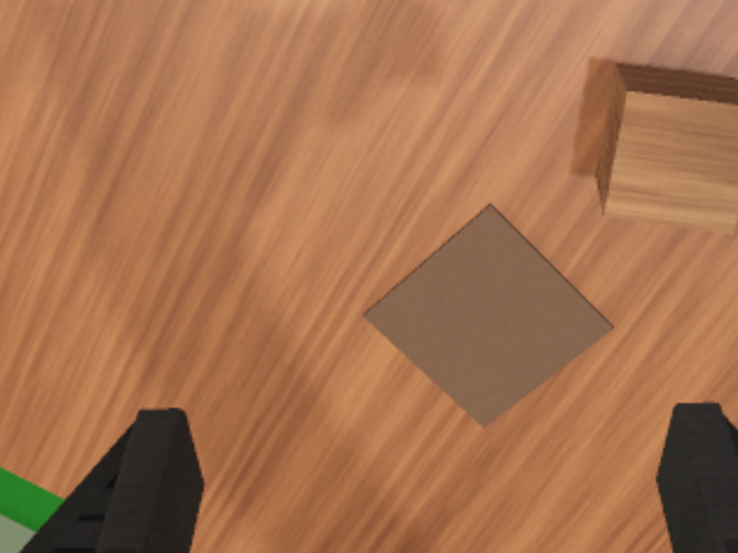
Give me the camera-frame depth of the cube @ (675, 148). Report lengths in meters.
0.341
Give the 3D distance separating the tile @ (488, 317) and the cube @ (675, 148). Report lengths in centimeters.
13.3
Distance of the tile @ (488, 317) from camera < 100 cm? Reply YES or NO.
YES
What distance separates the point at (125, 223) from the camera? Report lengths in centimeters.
45.2
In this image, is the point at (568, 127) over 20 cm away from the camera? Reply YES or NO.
YES
